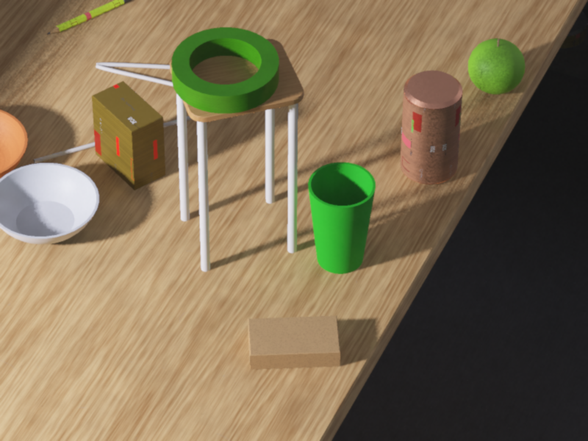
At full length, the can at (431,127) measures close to 0.13 m.
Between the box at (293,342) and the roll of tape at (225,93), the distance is 0.28 m.
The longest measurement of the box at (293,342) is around 0.10 m.
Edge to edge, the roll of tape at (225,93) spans 0.11 m.
